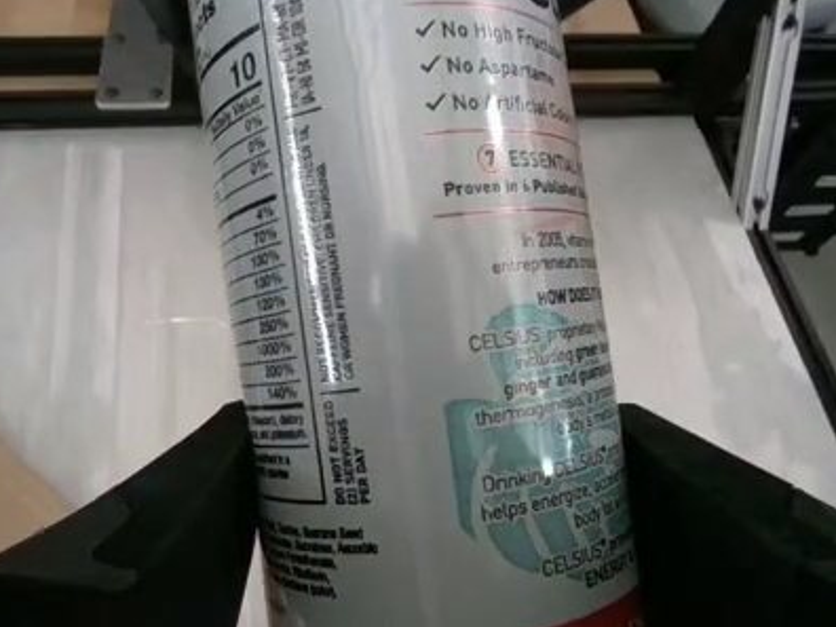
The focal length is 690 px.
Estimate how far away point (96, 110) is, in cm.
46.3
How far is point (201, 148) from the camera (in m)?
0.47
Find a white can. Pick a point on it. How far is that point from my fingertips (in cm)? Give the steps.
Where the fingertips would meet: pixel (417, 432), depth ≈ 11.0 cm
White can: pixel (416, 294), depth ≈ 7.5 cm
Ahead = object depth - fingertip depth = 7.5 - 11.0 = -3.5 cm
Right of the fingertips ≈ -0.3 cm
Down from the fingertips ≈ -2.1 cm
Distance = √(ahead² + right² + down²) = √((-3.5)² + (-0.3)² + (-2.1)²) = 4.1 cm
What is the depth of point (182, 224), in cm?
43.7
